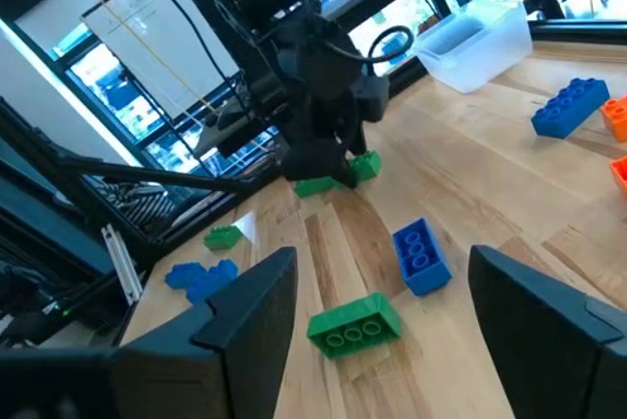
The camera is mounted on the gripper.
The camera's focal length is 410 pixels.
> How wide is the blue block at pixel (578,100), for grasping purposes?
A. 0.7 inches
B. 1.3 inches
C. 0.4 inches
B
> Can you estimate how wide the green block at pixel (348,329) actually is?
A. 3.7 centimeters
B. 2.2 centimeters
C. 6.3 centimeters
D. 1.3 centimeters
A
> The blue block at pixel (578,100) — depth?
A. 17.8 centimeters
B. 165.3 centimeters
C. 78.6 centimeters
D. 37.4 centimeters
D
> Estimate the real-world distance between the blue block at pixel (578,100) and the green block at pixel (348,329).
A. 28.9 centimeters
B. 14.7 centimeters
A
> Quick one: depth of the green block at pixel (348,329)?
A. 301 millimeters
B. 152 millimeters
A
